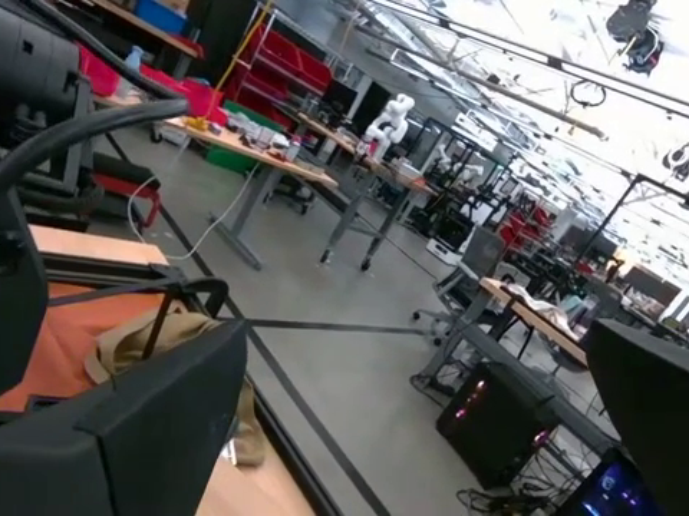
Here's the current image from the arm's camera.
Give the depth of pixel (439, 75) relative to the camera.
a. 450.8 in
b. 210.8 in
b
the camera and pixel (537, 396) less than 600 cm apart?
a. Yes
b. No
a
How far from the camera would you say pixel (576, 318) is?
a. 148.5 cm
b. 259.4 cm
b
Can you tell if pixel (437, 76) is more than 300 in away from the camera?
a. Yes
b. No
b
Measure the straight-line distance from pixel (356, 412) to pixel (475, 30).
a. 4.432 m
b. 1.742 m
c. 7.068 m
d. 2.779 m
a
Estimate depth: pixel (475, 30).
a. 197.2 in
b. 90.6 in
a
